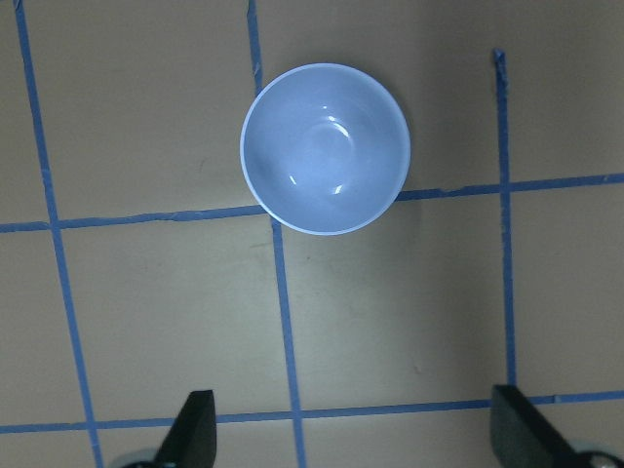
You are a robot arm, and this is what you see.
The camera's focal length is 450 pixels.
the blue bowl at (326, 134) in-plane end effector correction: 0.003 meters to the left, 0.125 meters up
range to the blue bowl: 0.452 meters
